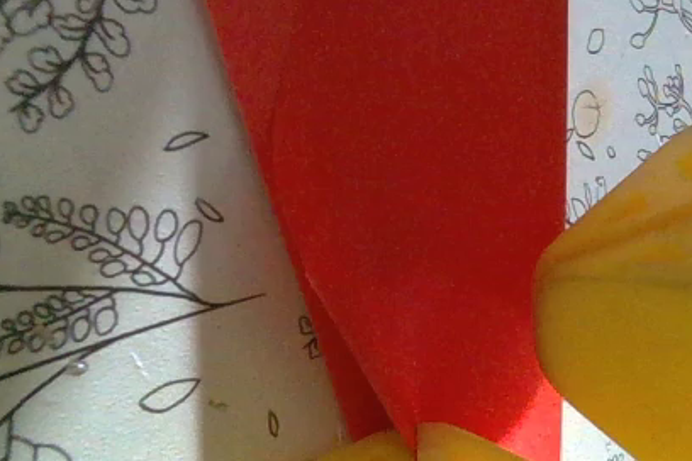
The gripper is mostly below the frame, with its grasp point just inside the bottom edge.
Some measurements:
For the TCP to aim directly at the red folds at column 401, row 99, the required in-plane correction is 0.003 m to the left and 0.048 m up.
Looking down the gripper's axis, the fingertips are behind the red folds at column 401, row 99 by 0.015 m.
